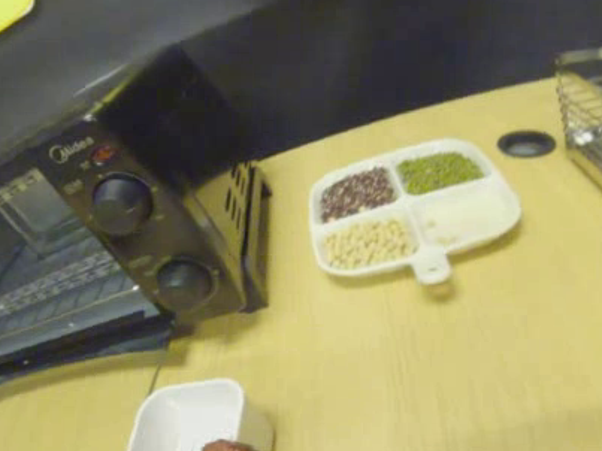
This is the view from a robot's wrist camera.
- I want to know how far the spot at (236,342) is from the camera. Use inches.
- I'd estimate 12.9in.
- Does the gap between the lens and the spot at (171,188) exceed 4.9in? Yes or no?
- Yes
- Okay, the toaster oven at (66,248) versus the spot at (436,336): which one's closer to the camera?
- The closer one is the spot at (436,336).
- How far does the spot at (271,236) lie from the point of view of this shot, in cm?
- About 41.7cm.
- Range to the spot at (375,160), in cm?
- Roughly 45.7cm from the viewpoint.
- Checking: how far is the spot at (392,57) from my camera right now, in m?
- Its depth is about 0.605m.
